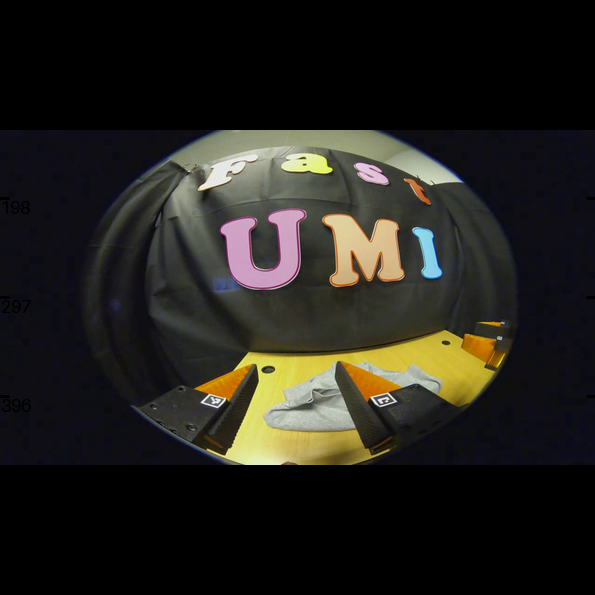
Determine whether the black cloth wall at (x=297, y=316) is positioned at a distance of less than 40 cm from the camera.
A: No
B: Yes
A
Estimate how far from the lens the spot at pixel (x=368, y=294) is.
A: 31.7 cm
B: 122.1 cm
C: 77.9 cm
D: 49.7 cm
D
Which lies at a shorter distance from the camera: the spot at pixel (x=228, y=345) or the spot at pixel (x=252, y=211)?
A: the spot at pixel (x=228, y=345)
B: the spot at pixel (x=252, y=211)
B
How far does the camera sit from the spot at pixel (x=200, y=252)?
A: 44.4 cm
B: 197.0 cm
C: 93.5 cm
A
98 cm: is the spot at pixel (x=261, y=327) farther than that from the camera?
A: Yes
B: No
B
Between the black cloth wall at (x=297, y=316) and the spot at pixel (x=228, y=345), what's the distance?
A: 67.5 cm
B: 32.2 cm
B
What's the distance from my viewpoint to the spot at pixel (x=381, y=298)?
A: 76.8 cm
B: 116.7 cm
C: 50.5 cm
C
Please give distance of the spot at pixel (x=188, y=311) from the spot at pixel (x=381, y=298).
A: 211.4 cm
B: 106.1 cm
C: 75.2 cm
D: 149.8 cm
C
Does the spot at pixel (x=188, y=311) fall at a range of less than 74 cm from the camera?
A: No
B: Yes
B
